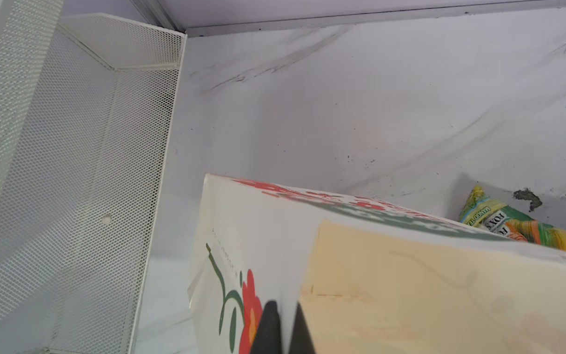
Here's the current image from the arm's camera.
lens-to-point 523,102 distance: 43.5 centimeters
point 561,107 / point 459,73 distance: 13.5 centimeters
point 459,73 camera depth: 46.0 centimeters
